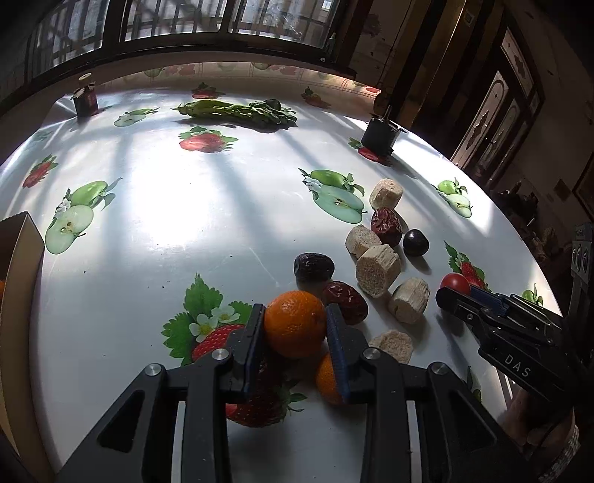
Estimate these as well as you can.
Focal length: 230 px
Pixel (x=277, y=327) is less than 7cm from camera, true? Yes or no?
no

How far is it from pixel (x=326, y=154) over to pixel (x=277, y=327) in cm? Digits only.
26.1

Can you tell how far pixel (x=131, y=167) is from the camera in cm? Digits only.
18.5

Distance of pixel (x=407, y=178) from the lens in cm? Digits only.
32.8

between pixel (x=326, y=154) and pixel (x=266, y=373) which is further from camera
pixel (x=326, y=154)

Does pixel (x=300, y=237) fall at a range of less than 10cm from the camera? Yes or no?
no

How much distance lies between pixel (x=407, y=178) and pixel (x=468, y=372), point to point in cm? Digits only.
29.7

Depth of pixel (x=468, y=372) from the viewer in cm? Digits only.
13.3

